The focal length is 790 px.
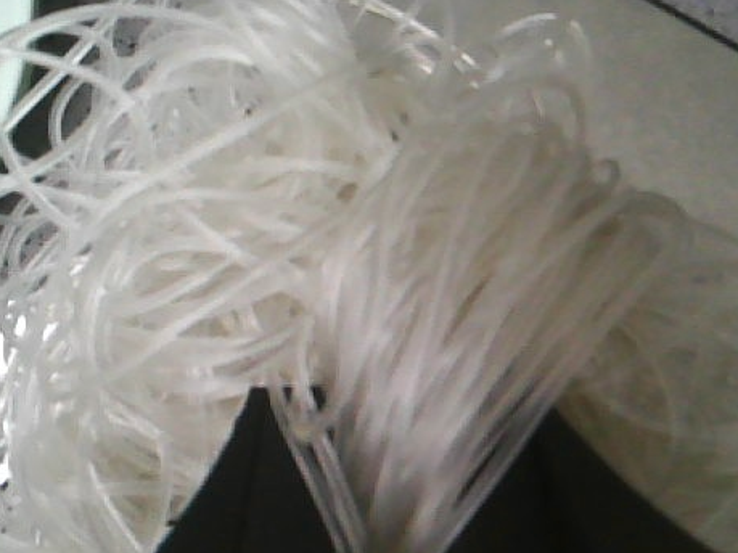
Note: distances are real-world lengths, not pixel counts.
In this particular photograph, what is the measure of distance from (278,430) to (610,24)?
0.377 feet

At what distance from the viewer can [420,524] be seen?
0.298ft

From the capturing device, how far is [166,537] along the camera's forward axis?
0.075 m

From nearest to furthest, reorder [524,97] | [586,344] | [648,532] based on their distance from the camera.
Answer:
[648,532]
[586,344]
[524,97]

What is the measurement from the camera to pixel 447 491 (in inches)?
3.55

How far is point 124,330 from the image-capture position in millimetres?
125

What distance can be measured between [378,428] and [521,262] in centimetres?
2.7

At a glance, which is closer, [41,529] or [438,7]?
[41,529]

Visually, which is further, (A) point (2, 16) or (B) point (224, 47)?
(A) point (2, 16)

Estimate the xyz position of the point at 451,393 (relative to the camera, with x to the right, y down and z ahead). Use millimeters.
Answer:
(9, 13, 92)

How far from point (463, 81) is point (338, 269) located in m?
0.050

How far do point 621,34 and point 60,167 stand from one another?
117 millimetres

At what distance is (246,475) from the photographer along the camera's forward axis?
8.4cm

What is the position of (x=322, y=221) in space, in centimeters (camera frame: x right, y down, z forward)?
(-0.7, -0.8, 11.2)

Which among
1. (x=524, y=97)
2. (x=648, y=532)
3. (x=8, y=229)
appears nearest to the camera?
(x=648, y=532)

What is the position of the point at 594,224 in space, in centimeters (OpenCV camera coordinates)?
(2.9, -0.7, 10.3)

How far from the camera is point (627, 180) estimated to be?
6.29 inches

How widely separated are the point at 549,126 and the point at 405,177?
1.67 inches

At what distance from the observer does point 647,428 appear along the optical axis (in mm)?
116

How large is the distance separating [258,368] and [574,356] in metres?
0.043

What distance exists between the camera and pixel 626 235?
105mm

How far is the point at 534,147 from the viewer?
10.5 centimetres

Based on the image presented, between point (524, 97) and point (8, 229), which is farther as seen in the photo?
point (8, 229)
